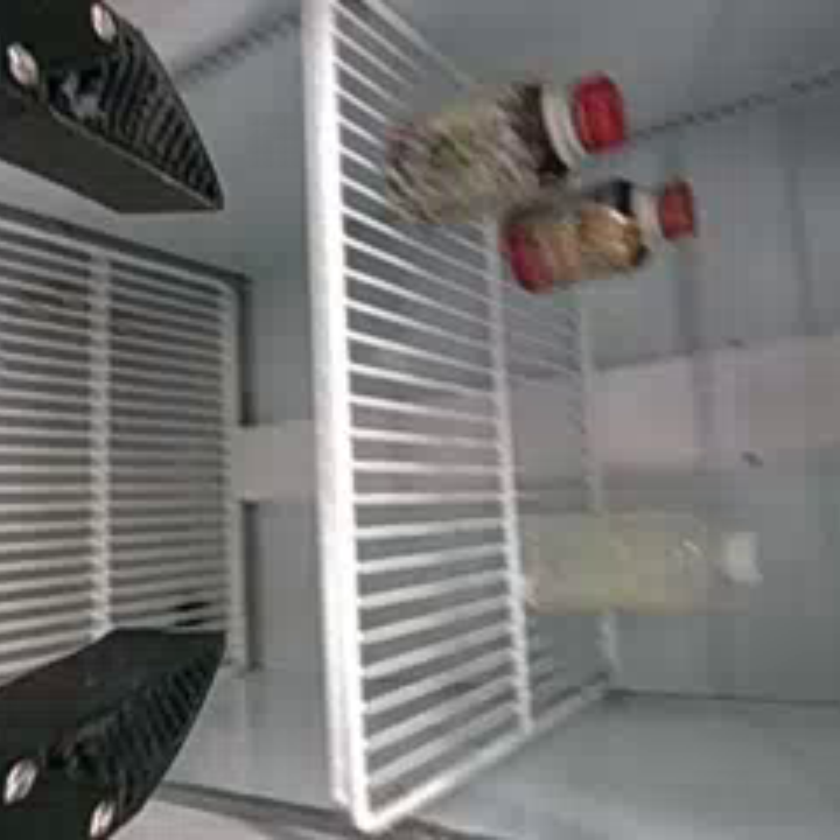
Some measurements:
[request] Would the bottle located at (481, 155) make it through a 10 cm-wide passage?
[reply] Yes.
